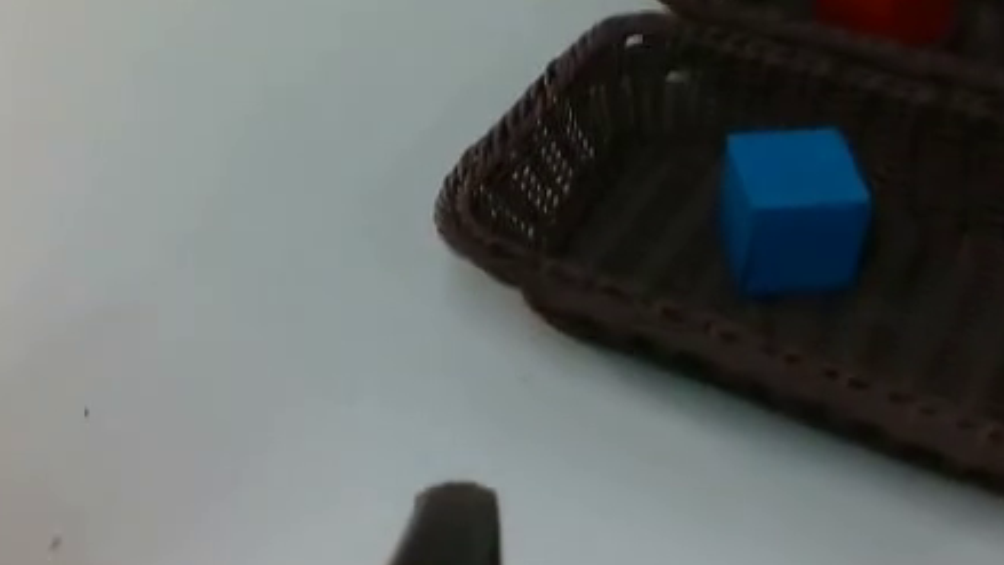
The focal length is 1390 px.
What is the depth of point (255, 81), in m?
0.767
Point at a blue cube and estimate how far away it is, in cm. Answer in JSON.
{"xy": [794, 193], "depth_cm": 57.0}
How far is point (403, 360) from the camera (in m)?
0.598
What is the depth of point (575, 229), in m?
0.636
